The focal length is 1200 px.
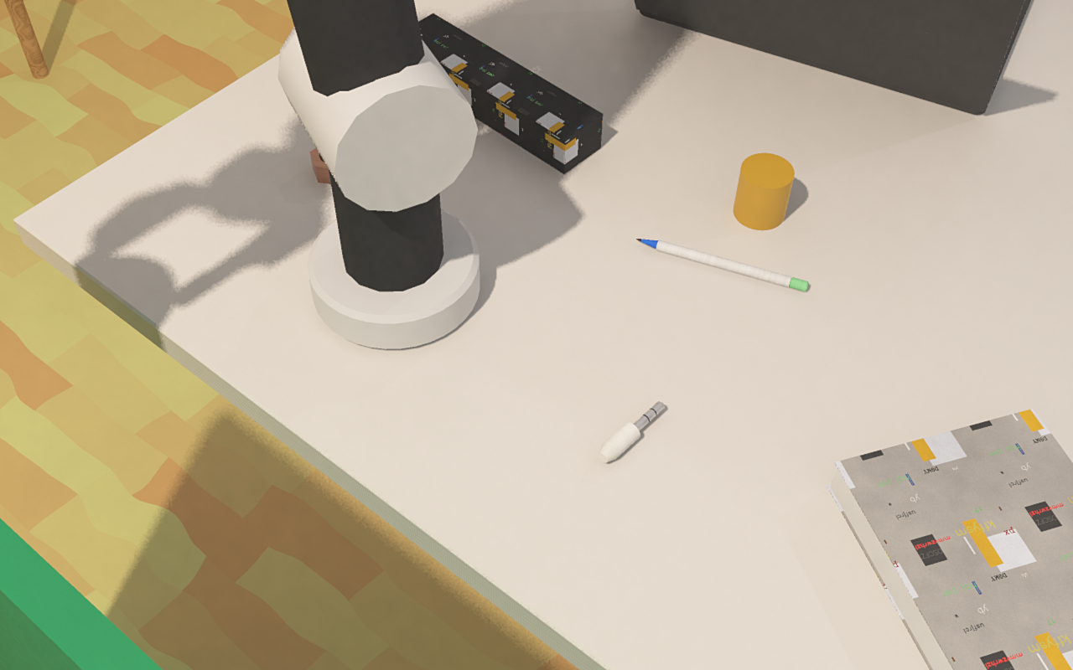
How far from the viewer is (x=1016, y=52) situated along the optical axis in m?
1.077

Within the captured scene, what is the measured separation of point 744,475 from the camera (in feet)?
2.555

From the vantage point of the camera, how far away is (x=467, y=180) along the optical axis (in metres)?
0.959

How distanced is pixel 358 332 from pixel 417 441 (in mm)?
93

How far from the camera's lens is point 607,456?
775 millimetres

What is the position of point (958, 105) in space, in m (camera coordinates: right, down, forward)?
(0.358, -0.195, 1.018)

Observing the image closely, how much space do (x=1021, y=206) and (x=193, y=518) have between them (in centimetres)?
105.2

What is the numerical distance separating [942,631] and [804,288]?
28.7cm

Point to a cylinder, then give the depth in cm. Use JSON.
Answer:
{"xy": [763, 191], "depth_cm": 89.5}

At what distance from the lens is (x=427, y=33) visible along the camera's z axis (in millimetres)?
1023

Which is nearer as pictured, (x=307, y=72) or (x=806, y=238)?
(x=307, y=72)

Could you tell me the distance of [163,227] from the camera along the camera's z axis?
920 millimetres

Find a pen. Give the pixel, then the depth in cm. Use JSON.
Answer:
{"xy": [728, 264], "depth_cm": 89.2}

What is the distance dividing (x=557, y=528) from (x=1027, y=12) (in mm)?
713

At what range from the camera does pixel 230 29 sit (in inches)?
86.25

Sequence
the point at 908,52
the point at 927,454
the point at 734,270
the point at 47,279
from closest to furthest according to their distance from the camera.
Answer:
the point at 927,454
the point at 734,270
the point at 908,52
the point at 47,279

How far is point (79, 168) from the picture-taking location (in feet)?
6.372

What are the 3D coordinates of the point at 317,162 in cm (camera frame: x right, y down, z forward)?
(-17.3, -13.6, 94.5)

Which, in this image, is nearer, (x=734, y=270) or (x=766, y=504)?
(x=766, y=504)
